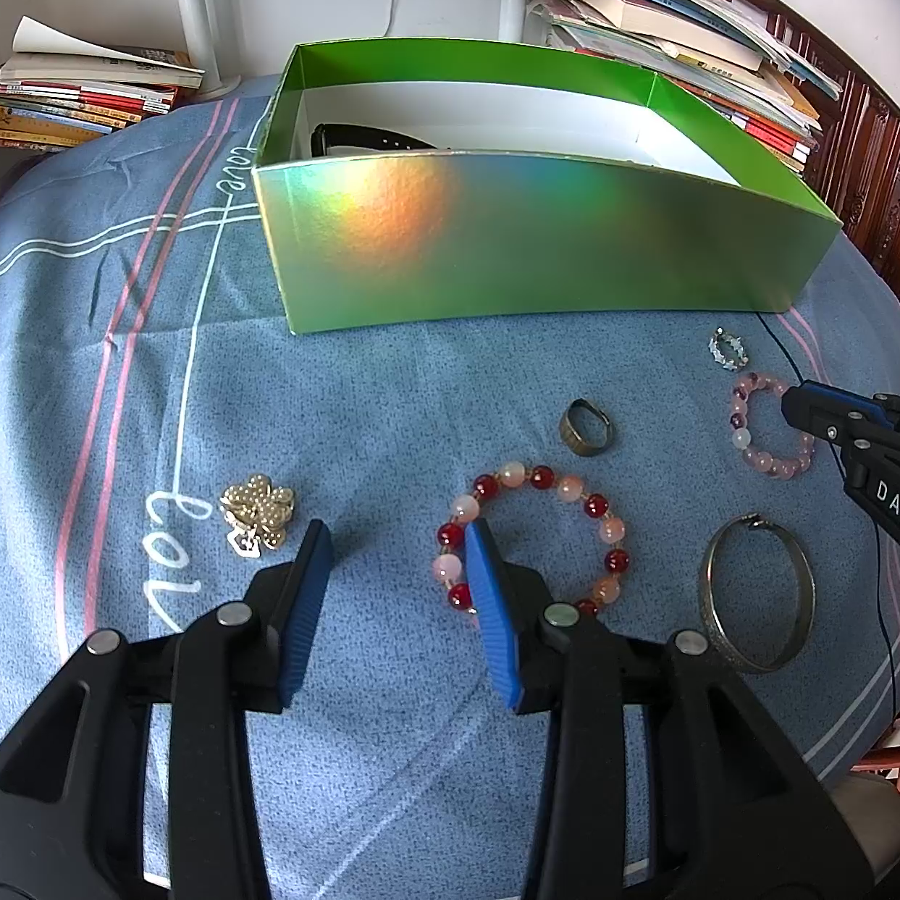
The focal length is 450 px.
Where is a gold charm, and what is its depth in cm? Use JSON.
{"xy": [259, 509], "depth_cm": 12.3}
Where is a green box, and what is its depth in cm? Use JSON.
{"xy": [585, 185], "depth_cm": 12.0}
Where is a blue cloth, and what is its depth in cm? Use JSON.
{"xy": [396, 777], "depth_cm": 9.3}
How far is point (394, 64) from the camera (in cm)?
22.9
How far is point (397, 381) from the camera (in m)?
0.160
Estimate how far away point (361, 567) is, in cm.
12.6
